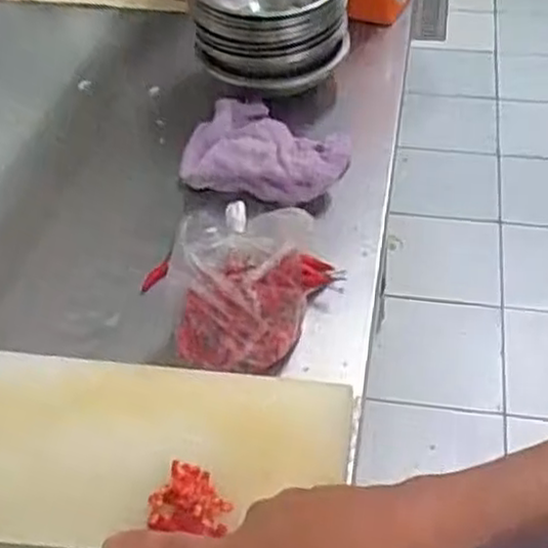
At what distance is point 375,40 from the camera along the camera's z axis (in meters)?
0.963

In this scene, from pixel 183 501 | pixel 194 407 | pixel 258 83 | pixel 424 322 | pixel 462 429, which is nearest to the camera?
pixel 183 501

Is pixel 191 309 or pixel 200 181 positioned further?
pixel 200 181

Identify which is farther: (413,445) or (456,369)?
(456,369)

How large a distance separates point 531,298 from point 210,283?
151.6 cm

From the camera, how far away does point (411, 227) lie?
1.958 m

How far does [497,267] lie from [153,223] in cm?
124.4

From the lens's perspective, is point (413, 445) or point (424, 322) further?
point (424, 322)

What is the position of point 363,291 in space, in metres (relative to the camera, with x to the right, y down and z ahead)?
(0.079, 0.015, 0.668)

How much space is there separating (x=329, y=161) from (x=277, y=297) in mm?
205

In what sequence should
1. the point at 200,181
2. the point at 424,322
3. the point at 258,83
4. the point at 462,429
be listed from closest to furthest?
the point at 200,181
the point at 258,83
the point at 462,429
the point at 424,322

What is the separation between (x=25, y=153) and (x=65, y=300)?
0.204 m

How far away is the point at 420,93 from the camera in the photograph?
242.3 centimetres

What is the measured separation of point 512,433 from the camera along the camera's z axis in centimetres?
159.3

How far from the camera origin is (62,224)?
0.988 metres

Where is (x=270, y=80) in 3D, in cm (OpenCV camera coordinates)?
(-0.3, -21.9, 85.2)

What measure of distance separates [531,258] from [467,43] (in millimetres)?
991

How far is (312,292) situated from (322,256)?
4.0 cm

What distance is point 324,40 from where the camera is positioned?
821mm

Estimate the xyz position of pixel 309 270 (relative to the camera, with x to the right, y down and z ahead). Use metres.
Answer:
(0.032, -0.003, 0.670)

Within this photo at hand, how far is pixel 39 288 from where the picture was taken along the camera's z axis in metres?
1.028

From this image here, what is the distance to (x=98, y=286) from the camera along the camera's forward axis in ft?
3.367

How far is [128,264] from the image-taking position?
40.03 inches
